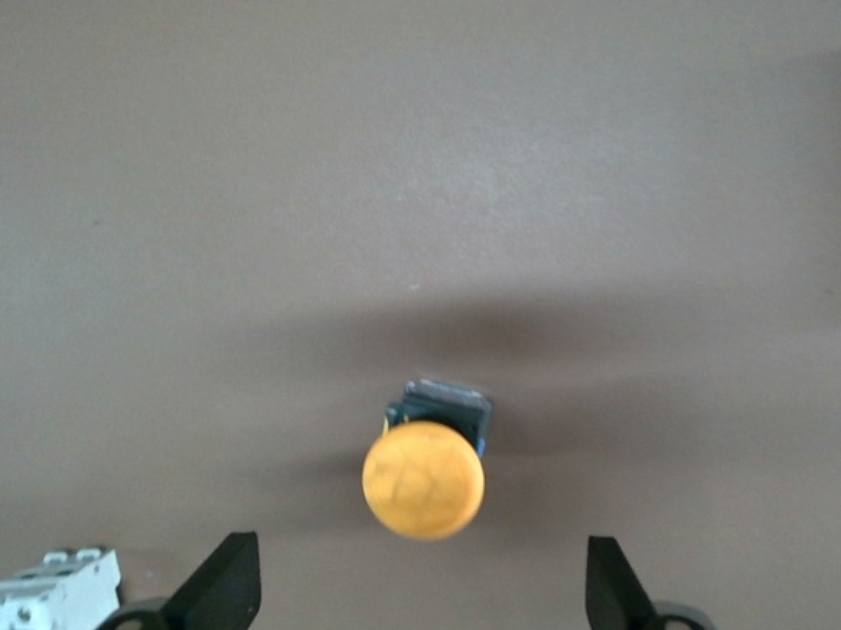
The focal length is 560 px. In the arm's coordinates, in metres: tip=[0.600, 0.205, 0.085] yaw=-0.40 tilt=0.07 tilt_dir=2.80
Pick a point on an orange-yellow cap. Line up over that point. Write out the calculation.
Orange-yellow cap: at (421, 480)
Spot straight below the gripper: (433, 533)
Offset right in the image ≈ -0.003 m
Offset up in the image ≈ 0.017 m
Image right, in the arm's axes = (cos(yaw), sin(yaw)) = (cos(-0.40), sin(-0.40)) = (0.921, -0.389)
Image up, in the arm's axes = (-sin(yaw), cos(yaw)) = (0.389, 0.921)
Move = offset right × image right + offset up × image up = -0.003 × (0.921, -0.389) + 0.017 × (0.389, 0.921) = (0.004, 0.017) m
New position = tip + move = (0.600, 0.205) + (0.004, 0.017) = (0.604, 0.222) m
Length of the move = √(0.004² + 0.017²) = 0.017 m
Lined up already (within 0.02 m)? 0.017 < 0.02, so yes
